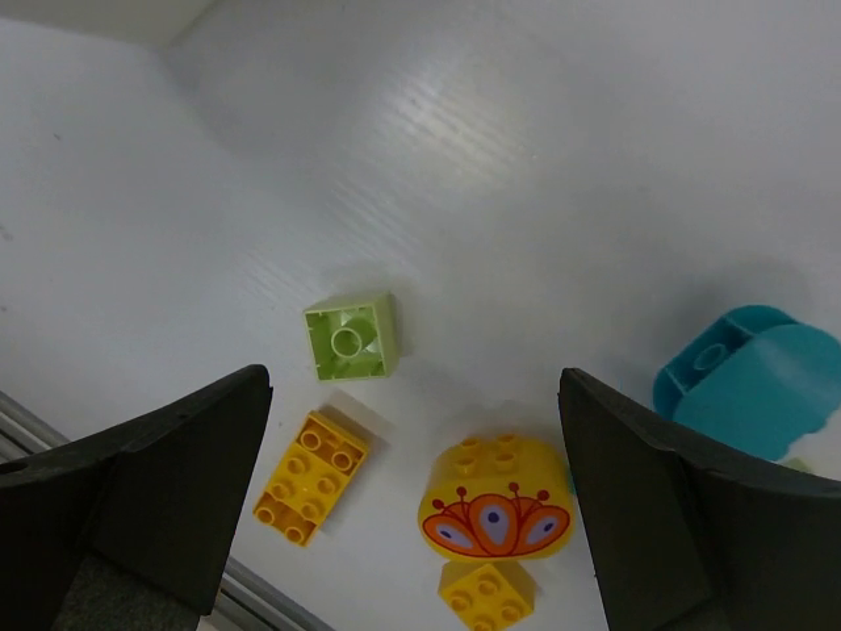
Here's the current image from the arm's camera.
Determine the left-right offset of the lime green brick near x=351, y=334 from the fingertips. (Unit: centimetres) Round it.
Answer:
left: 3
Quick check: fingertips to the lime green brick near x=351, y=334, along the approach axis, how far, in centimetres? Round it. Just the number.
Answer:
5
